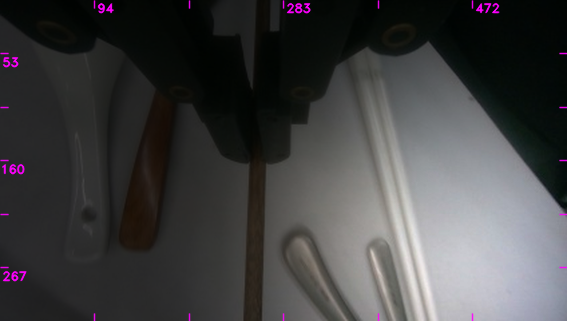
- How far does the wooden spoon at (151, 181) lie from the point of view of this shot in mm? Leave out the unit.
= 130
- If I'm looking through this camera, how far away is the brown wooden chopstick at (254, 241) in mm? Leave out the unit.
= 88
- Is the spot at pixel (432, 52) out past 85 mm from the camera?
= Yes.
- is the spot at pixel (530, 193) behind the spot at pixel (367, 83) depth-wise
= Yes.
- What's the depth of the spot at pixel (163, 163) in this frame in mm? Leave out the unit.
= 132
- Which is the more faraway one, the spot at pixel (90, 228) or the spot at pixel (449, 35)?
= spot at pixel (449, 35)
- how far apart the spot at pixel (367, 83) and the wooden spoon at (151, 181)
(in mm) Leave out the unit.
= 118
